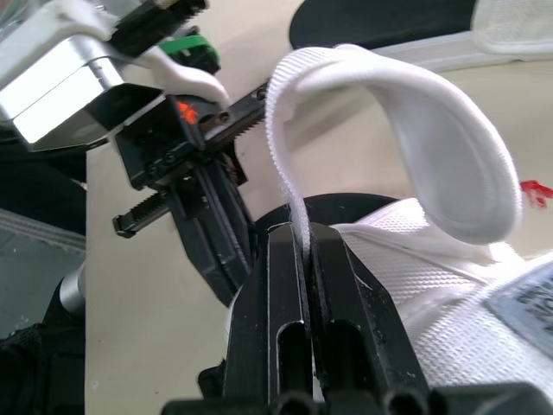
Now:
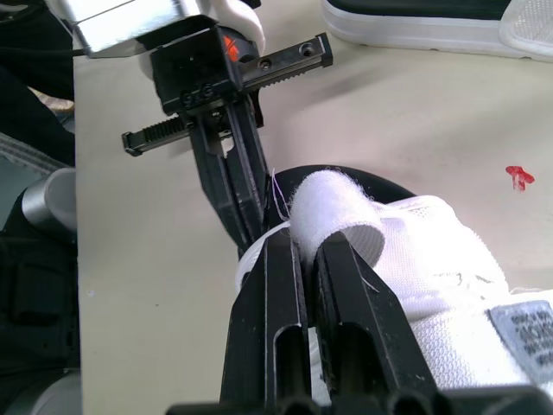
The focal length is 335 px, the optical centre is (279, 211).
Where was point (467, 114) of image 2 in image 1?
hidden
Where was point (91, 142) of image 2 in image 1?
[96, 229]
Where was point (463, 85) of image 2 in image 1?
hidden
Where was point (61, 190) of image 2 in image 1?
hidden
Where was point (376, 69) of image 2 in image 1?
[355, 107]
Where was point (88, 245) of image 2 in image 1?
[93, 335]
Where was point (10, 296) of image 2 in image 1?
[43, 390]
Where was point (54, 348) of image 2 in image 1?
out of view
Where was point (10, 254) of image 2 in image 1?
[45, 346]
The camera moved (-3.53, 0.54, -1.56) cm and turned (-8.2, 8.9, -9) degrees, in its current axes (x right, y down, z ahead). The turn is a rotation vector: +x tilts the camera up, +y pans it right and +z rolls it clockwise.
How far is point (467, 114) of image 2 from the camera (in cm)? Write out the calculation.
In image 1: hidden, so can't triangulate
Depth ≈ 18.4 cm
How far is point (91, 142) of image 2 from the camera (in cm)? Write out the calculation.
In image 1: (96, 229)
Lens distortion: small
Without the rotation = (96, 229) rotated by (8.2, -8.9, 9) degrees = (23, 144)
Shift in x = 23 − 91 = -68 px
Pixels from centre = 23 − 279 = -256 px
Depth = (focal length × move right − pixels from centre × move ahead) ÷ shift = (335 × (-3.53) − (-256) × (-1.56)) ÷ (-68) = (-1182.55 − 399.36) ÷ (-68) = -1581.91 ÷ (-68) = 23.3 cm
